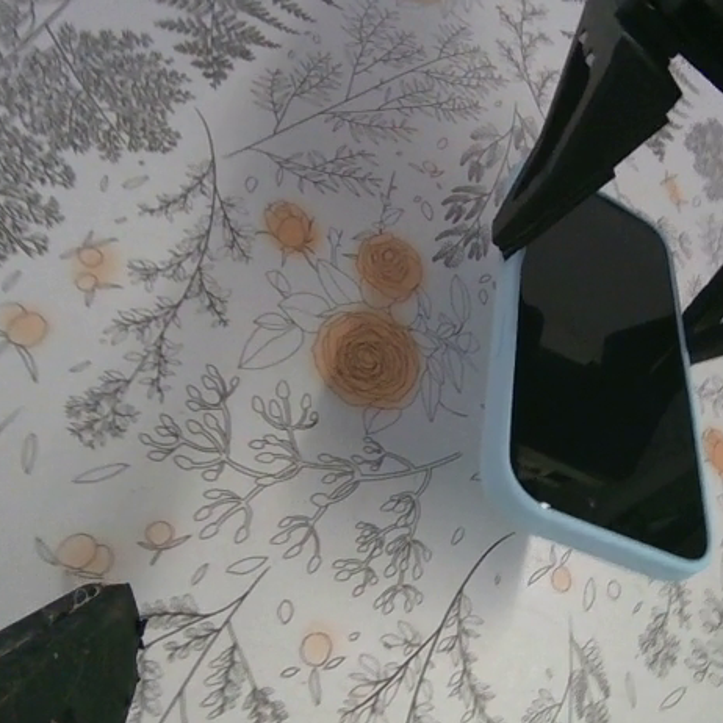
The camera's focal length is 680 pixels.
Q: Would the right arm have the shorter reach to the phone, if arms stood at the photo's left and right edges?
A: Yes.
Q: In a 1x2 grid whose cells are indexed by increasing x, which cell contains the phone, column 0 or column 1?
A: Column 1.
